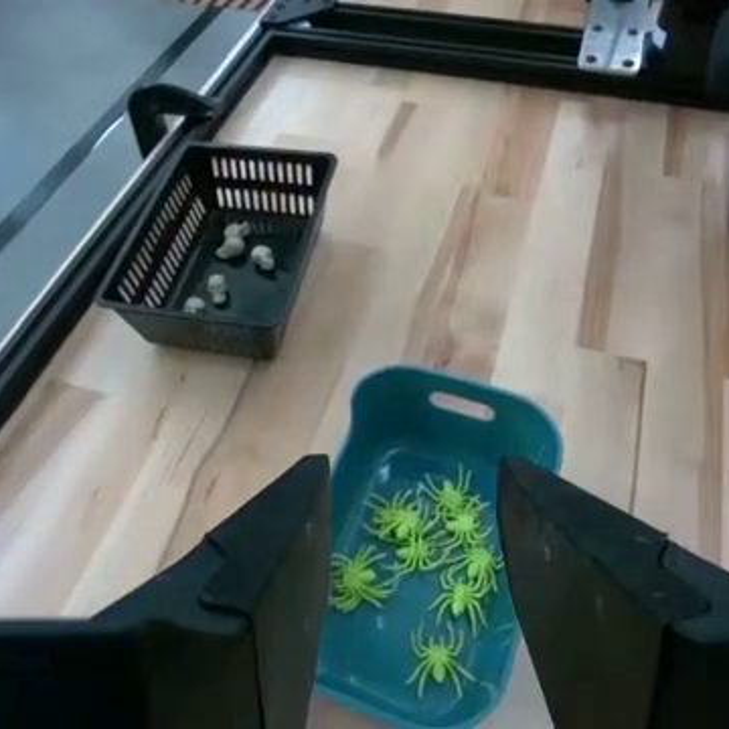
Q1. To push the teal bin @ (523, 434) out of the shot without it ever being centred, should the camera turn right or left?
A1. left

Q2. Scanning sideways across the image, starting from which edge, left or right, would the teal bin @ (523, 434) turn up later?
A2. left

